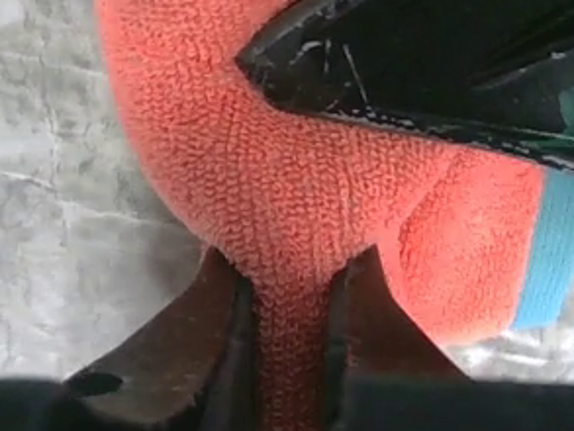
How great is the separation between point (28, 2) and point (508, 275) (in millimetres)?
114

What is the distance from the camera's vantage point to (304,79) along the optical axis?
0.111 meters

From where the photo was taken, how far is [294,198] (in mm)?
115

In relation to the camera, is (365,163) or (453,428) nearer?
(453,428)

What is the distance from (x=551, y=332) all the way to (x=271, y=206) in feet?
0.391

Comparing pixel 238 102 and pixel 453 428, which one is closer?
pixel 453 428

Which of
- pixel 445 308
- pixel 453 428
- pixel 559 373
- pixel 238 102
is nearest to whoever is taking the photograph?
pixel 453 428

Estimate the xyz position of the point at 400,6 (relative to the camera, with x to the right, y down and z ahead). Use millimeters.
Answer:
(16, -29, 104)

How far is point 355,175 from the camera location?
118 millimetres

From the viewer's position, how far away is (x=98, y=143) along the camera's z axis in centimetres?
15.6

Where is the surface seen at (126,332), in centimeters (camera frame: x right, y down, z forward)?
(-3.5, 2.5, 17.6)

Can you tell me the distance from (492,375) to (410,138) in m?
0.107

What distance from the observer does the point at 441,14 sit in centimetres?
10.4

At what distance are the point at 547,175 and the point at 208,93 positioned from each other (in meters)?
0.080

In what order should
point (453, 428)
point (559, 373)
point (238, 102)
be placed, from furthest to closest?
point (559, 373) → point (238, 102) → point (453, 428)

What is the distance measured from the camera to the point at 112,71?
11.9 cm

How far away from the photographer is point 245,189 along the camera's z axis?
116mm

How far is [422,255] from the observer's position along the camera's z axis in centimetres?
15.0

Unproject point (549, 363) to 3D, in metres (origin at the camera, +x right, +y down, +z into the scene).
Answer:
(0.071, 0.040, 0.209)

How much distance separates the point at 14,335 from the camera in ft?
0.558

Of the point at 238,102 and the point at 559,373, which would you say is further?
the point at 559,373

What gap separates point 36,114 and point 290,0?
0.066 m

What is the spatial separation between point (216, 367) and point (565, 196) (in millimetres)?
110
